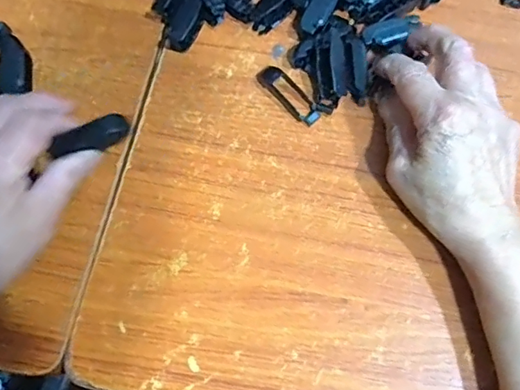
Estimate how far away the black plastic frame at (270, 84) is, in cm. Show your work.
Opposite edges: (263, 69), (316, 122)
True span ≈ 5.7 cm
Apparent span = √((316 − 263)² + (122 − 69)²) = 75 px
Focal length ≈ 490 px
Depth = focal length × true span / apparent span = 490 × 5.7 / 75 = 37.2 cm
